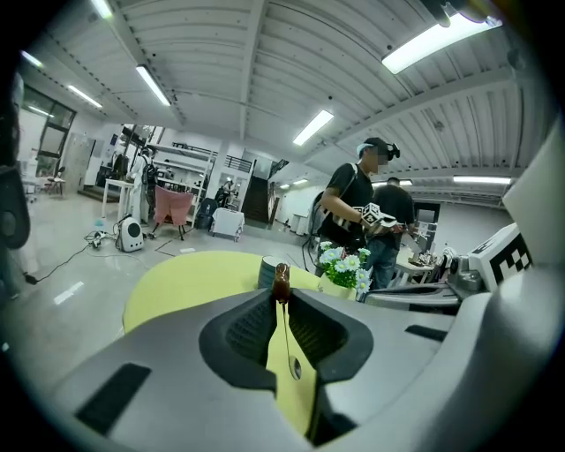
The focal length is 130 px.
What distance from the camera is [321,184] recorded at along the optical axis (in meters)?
4.78

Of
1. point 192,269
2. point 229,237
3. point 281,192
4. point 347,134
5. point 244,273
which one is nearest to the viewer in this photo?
point 192,269

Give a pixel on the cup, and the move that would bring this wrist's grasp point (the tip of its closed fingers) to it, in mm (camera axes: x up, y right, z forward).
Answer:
(268, 269), offset (-60, -43, 220)

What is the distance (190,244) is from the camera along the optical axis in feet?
7.10

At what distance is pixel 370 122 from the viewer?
178.9cm

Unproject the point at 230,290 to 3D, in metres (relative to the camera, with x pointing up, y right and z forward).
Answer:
(-0.177, -0.139, 0.326)

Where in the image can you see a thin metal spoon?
(281, 284)

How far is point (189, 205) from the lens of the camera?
2145 millimetres

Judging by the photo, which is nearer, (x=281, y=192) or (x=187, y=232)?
(x=187, y=232)

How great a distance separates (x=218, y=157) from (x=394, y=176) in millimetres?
5411

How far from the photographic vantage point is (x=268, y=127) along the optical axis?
3.10 meters

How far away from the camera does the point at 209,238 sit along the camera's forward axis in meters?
2.83

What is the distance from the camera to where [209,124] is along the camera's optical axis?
126.51 inches

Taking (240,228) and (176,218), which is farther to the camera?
(240,228)

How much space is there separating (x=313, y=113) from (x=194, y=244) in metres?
3.49

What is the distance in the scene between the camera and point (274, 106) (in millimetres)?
2245

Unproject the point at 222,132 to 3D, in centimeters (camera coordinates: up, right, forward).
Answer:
(291.9, -190.9, 352.3)

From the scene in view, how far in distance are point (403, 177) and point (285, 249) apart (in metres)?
4.11

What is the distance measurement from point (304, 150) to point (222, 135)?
104.33 inches
